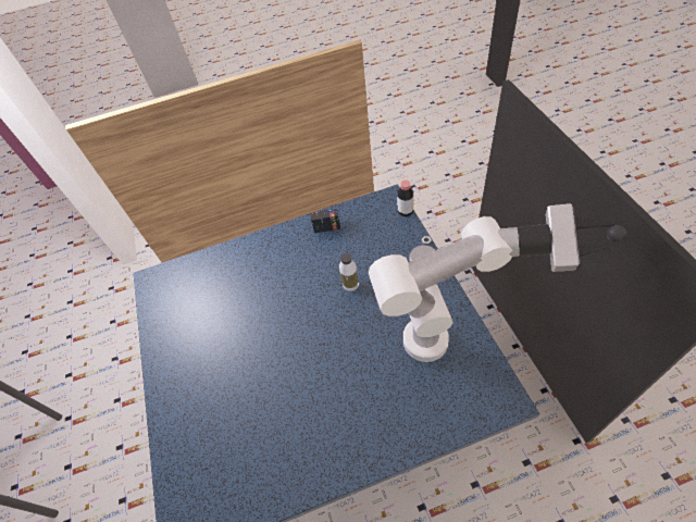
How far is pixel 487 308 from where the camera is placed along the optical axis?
2.069 meters

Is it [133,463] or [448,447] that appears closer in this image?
[448,447]

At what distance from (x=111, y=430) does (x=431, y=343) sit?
1463mm

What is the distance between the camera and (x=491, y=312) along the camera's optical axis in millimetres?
2055

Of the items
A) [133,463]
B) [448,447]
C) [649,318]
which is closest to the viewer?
[448,447]

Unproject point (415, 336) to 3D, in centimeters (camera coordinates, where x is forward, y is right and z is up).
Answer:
(118.1, 17.0, -18.9)

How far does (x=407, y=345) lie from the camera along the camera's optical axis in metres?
1.211

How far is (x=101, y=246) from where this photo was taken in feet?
8.293

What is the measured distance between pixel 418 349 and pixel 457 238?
121.3 cm

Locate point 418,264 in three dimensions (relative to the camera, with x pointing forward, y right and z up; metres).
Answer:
(1.001, 0.148, -0.008)

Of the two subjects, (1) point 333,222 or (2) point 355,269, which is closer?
(2) point 355,269

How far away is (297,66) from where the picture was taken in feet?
4.854

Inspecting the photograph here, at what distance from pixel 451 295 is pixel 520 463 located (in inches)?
31.35

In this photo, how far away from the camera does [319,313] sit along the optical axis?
1.333m

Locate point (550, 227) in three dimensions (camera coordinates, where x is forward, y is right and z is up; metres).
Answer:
(1.059, 0.454, 0.074)

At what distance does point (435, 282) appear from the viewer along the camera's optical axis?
3.341 feet

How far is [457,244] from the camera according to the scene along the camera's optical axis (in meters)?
1.063

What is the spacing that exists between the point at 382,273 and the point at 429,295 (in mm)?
148

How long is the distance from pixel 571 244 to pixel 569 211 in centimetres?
7.5

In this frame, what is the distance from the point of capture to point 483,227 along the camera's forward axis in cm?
109.5

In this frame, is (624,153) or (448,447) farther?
(624,153)

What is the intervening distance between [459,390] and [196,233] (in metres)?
1.193

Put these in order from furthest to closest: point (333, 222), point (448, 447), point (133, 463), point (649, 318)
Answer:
point (133, 463)
point (333, 222)
point (649, 318)
point (448, 447)
